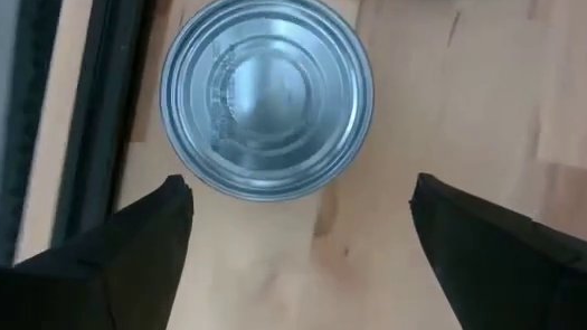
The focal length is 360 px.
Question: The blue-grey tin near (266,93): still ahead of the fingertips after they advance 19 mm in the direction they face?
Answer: Yes

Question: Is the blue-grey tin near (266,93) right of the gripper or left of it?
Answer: That's left.

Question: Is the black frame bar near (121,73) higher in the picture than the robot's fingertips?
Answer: Yes.

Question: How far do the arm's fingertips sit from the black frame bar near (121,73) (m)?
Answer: The black frame bar near (121,73) is 0.105 m away.

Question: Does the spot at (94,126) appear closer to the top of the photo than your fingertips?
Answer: Yes.

